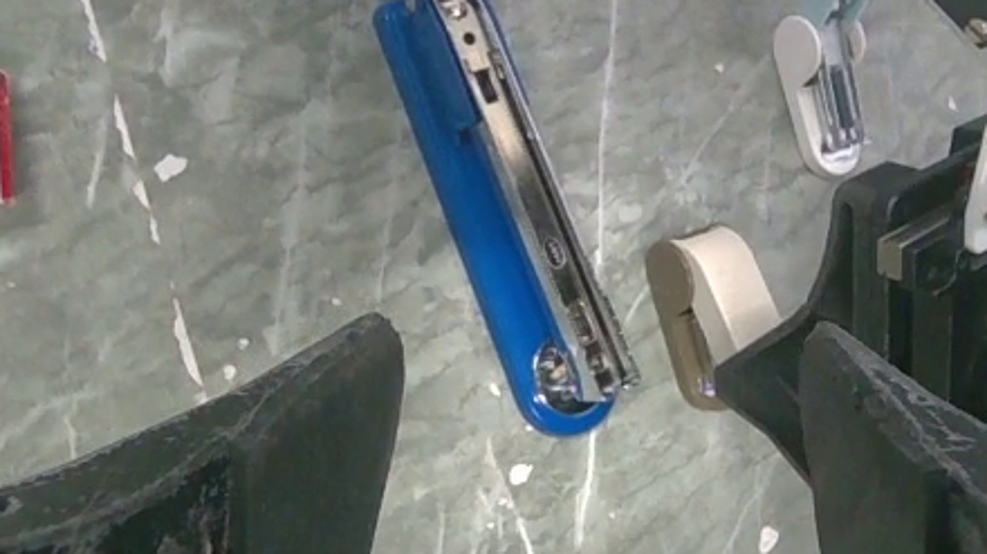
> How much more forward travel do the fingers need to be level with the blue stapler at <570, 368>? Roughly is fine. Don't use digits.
Eight centimetres.
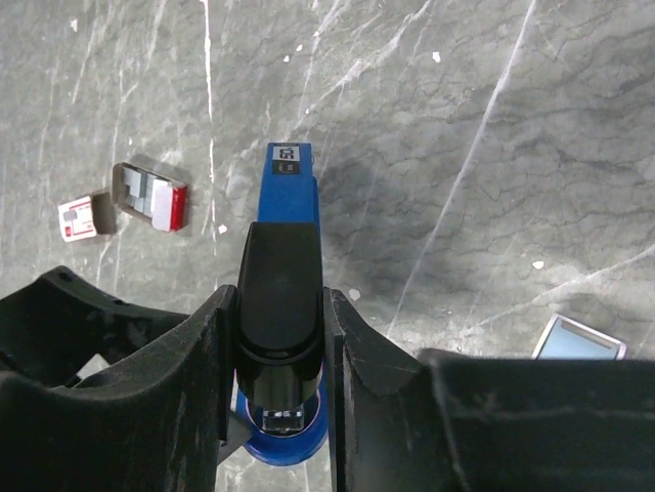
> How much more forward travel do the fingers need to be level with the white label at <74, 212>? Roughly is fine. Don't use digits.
Twenty-one centimetres.
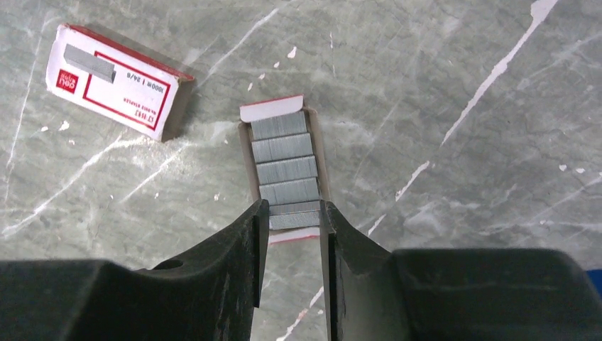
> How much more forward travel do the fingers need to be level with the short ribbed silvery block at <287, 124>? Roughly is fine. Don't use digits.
Five centimetres.
